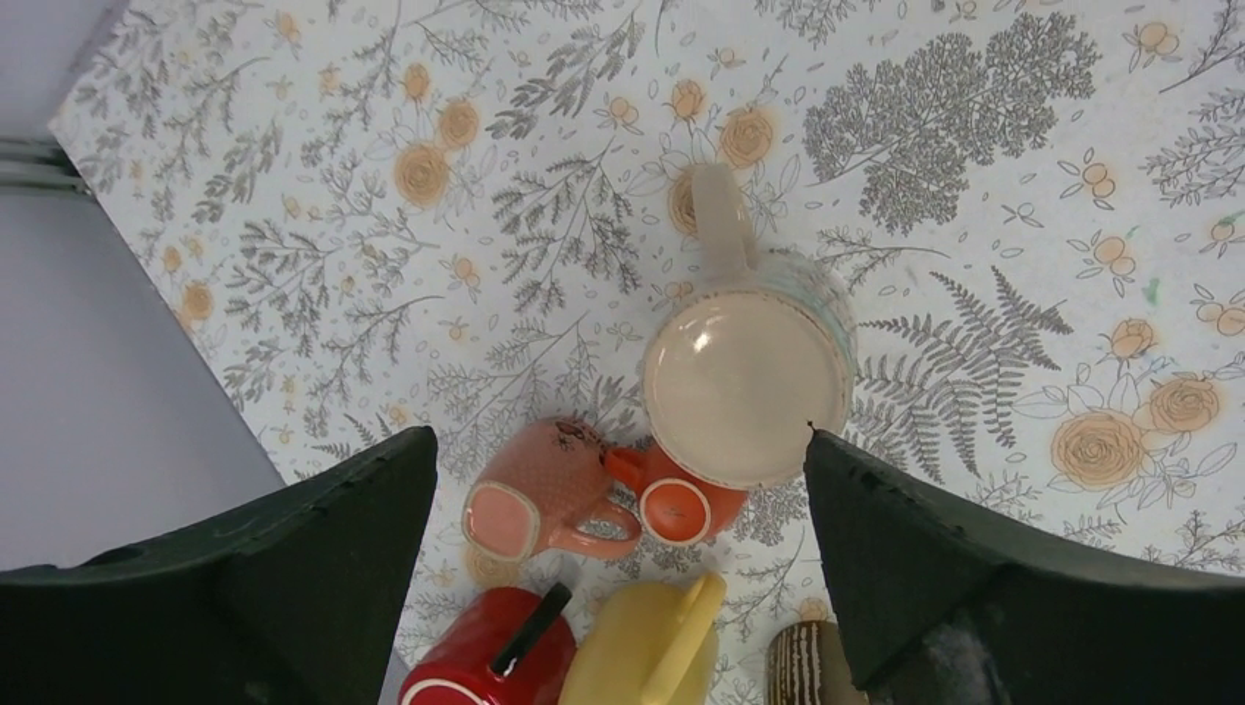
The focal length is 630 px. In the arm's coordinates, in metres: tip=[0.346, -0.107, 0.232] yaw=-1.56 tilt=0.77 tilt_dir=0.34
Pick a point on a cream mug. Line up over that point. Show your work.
Cream mug: pixel (748, 384)
Going straight down, the gripper lands at: (687, 378)
Error right in the image ≈ 0.022 m
Error up in the image ≈ -0.001 m
Image right, in the arm's axes = (cos(yaw), sin(yaw)) = (cos(-1.56), sin(-1.56)) = (0.011, -1.000)
Image up, in the arm's axes = (-sin(yaw), cos(yaw)) = (1.000, 0.011)
Move = error right × image right + error up × image up = 0.022 × (0.011, -1.000) + (-0.001) × (1.000, 0.011) = (-0.001, -0.022) m
New position = tip + move = (0.346, -0.107) + (-0.001, -0.022) = (0.345, -0.129) m
Length of the move = √((-0.001)² + (-0.022)²) = 0.022 m
Lined up already (within 0.02 m)? 0.022 ≥ 0.02, so no
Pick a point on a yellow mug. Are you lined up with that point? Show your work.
Yellow mug: pixel (648, 646)
Going straight down, the gripper lands at: (687, 378)
Error right in the image ≈ -0.035 m
Error up in the image ≈ -0.165 m
Image right, in the arm's axes = (cos(yaw), sin(yaw)) = (cos(-1.56), sin(-1.56)) = (0.011, -1.000)
Image up, in the arm's axes = (-sin(yaw), cos(yaw)) = (1.000, 0.011)
Move = error right × image right + error up × image up = -0.035 × (0.011, -1.000) + (-0.165) × (1.000, 0.011) = (-0.165, 0.033) m
New position = tip + move = (0.346, -0.107) + (-0.165, 0.033) = (0.181, -0.074) m
Length of the move = √((-0.165)² + 0.033²) = 0.168 m
Lined up (within 0.02 m)? 0.168 ≥ 0.02, so no
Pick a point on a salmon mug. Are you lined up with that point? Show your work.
Salmon mug: pixel (530, 498)
Going straight down, the gripper lands at: (687, 378)
Error right in the image ≈ -0.090 m
Error up in the image ≈ -0.077 m
Image right, in the arm's axes = (cos(yaw), sin(yaw)) = (cos(-1.56), sin(-1.56)) = (0.011, -1.000)
Image up, in the arm's axes = (-sin(yaw), cos(yaw)) = (1.000, 0.011)
Move = error right × image right + error up × image up = -0.090 × (0.011, -1.000) + (-0.077) × (1.000, 0.011) = (-0.078, 0.089) m
New position = tip + move = (0.346, -0.107) + (-0.078, 0.089) = (0.268, -0.018) m
Length of the move = √((-0.078)² + 0.089²) = 0.118 m
Lined up (within 0.02 m)? 0.118 ≥ 0.02, so no
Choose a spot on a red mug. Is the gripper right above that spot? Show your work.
Red mug: pixel (494, 652)
Going straight down, the gripper lands at: (687, 378)
Error right in the image ≈ -0.128 m
Error up in the image ≈ -0.185 m
Image right, in the arm's axes = (cos(yaw), sin(yaw)) = (cos(-1.56), sin(-1.56)) = (0.011, -1.000)
Image up, in the arm's axes = (-sin(yaw), cos(yaw)) = (1.000, 0.011)
Move = error right × image right + error up × image up = -0.128 × (0.011, -1.000) + (-0.185) × (1.000, 0.011) = (-0.186, 0.126) m
New position = tip + move = (0.346, -0.107) + (-0.186, 0.126) = (0.160, 0.019) m
Length of the move = √((-0.186)² + 0.126²) = 0.225 m
Lined up (within 0.02 m)? 0.225 ≥ 0.02, so no
